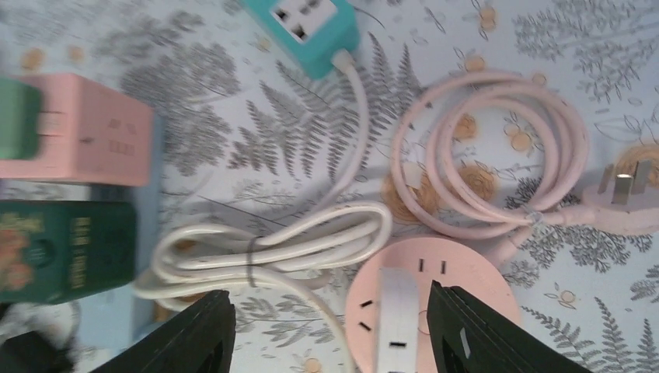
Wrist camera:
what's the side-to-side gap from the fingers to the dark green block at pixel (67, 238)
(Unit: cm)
14.8 cm left to line up with the dark green block at pixel (67, 238).
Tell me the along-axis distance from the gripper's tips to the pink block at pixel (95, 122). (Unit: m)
0.116 m or so.
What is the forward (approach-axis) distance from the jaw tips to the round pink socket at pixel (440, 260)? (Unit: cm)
9.0 cm ahead.
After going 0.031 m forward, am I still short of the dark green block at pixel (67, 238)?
Yep.
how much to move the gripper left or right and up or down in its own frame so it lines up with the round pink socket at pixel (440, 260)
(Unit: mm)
To center the round pink socket at pixel (440, 260) on the tool axis, the gripper moves 60 mm right and 51 mm down.
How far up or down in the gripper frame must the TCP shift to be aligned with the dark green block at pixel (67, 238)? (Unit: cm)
The up/down offset of the dark green block at pixel (67, 238) from the tool axis, in the gripper's frame, is 3.0 cm down.
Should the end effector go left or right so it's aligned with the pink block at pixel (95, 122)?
I'm going with left.
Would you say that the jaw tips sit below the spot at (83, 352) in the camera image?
Nope.
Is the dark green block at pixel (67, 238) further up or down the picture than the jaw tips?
The dark green block at pixel (67, 238) is further up in the picture.
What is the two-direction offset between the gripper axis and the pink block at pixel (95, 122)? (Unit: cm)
To center the pink block at pixel (95, 122) on the tool axis, the gripper moves 14.3 cm left and 2.4 cm up.
